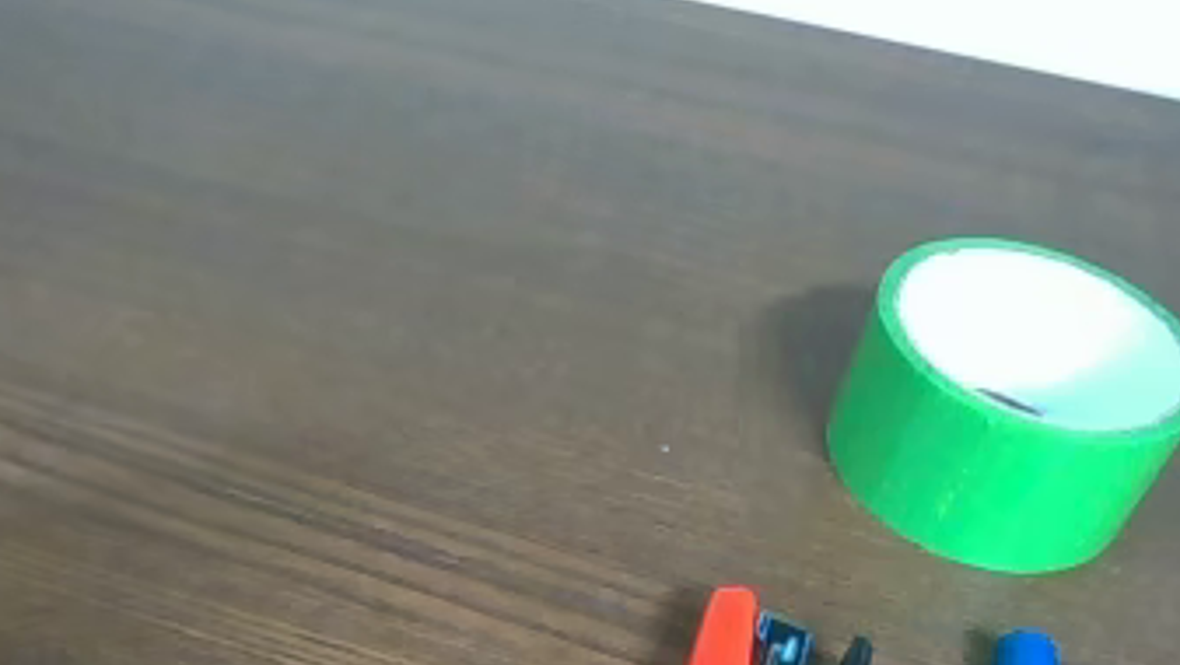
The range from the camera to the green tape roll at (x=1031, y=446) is 0.282 m.
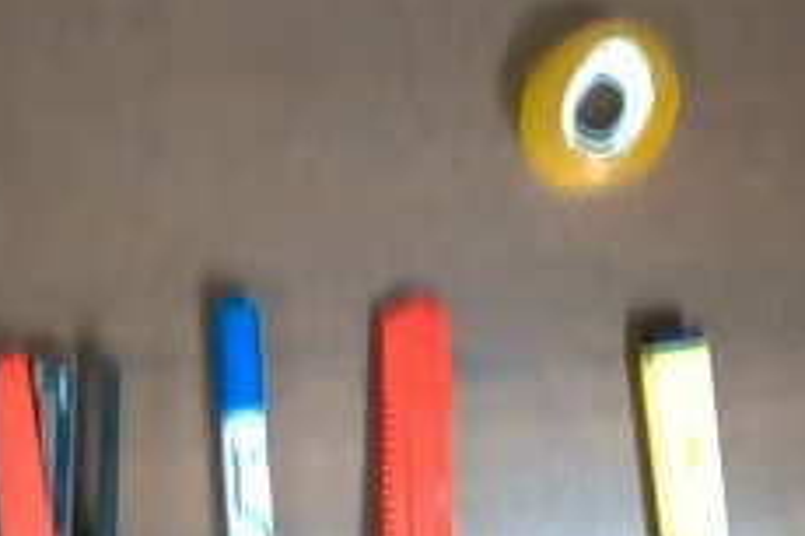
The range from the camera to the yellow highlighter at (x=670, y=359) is 0.416 m.
